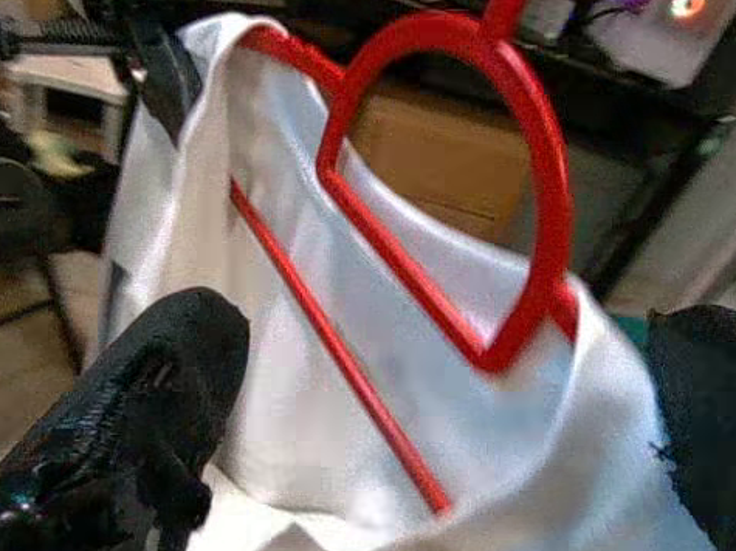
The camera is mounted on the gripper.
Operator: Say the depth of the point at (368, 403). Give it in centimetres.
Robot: 20.6 cm
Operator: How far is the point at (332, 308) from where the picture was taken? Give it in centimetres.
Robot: 23.0 cm
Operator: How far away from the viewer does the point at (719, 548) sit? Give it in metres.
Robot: 0.078 m
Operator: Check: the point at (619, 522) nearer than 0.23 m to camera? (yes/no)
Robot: Yes
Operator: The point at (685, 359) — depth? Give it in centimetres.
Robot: 8.9 cm
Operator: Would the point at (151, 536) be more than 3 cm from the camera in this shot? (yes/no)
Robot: Yes
